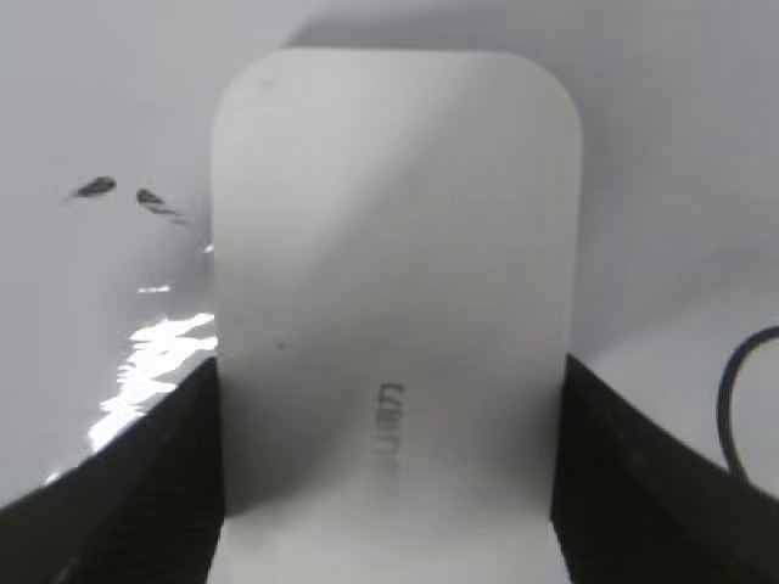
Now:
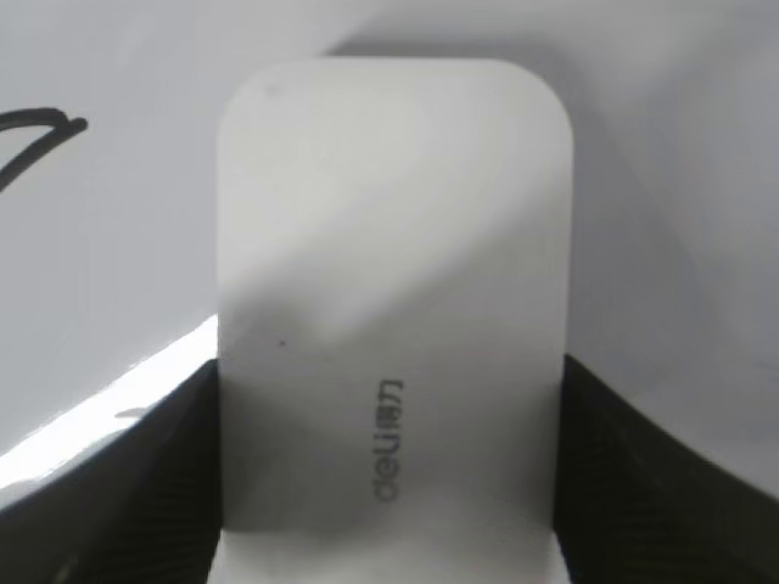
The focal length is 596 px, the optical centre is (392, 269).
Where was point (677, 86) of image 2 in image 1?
out of view
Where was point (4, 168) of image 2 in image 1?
out of view
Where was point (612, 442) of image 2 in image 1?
on the gripper
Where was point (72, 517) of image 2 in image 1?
on the gripper
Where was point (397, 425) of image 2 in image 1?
moved
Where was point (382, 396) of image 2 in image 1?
moved
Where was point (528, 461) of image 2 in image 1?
moved
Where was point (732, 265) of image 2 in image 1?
out of view
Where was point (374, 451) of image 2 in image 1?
moved
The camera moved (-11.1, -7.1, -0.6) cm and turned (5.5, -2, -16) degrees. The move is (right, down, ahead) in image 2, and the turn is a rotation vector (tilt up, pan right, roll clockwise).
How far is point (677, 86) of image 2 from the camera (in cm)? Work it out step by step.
In image 1: out of view, so can't triangulate
Depth ≈ 13.8 cm
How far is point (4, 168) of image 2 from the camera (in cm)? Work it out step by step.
In image 1: out of view, so can't triangulate
Depth ≈ 15.4 cm
